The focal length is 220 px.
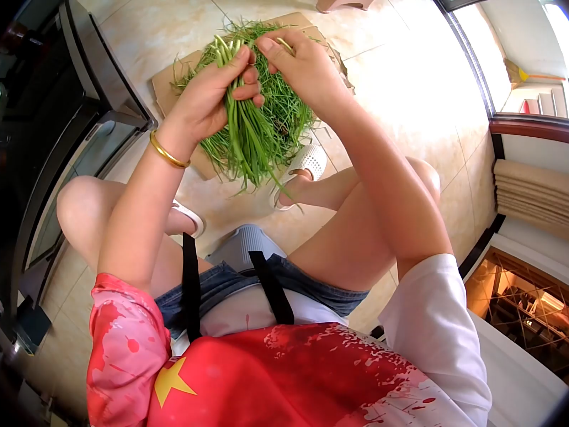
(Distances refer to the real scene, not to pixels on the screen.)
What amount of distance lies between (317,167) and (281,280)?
1.335 feet

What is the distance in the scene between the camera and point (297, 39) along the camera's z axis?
0.18 m

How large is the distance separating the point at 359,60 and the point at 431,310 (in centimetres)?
85.6

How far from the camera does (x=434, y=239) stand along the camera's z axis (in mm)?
218

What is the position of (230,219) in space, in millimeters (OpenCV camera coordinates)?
(-180, 21, 712)

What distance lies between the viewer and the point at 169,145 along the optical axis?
21.1cm

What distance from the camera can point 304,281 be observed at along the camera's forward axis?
39.4cm

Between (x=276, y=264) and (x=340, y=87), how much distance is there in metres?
0.39

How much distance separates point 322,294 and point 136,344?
0.32 m

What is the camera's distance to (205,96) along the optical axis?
0.650 ft

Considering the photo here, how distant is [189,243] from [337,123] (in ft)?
1.15

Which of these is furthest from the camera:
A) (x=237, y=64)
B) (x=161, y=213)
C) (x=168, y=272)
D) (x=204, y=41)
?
(x=204, y=41)

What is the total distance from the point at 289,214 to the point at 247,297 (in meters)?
0.43

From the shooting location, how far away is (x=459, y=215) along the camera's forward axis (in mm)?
987

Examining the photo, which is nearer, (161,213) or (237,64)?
(237,64)

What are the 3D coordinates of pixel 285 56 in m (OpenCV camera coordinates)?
(0.000, -0.163, 0.186)

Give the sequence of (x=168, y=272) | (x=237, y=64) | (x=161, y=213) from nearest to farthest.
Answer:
(x=237, y=64)
(x=161, y=213)
(x=168, y=272)

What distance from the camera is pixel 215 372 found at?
0.619 feet

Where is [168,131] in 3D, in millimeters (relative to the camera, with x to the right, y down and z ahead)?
(-128, -89, 204)

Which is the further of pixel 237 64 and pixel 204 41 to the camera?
pixel 204 41

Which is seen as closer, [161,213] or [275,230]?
[161,213]

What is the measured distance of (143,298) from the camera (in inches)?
8.08

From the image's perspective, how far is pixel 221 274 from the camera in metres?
0.42
